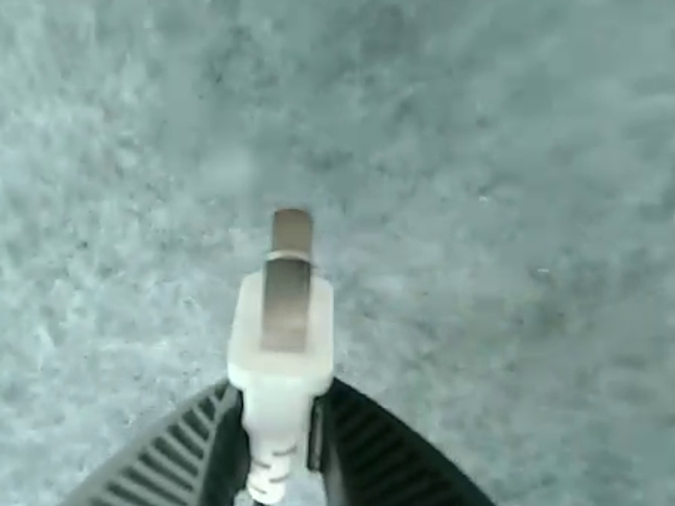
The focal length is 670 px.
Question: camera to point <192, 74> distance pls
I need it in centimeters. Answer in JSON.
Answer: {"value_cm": 15.9}

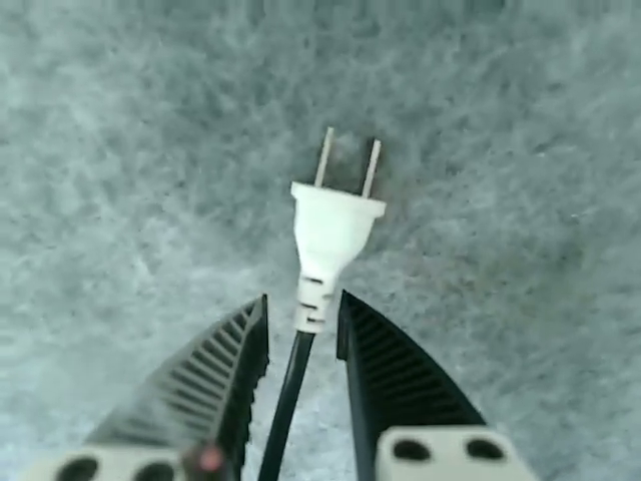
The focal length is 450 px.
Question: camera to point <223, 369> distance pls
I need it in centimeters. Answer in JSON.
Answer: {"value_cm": 9.7}

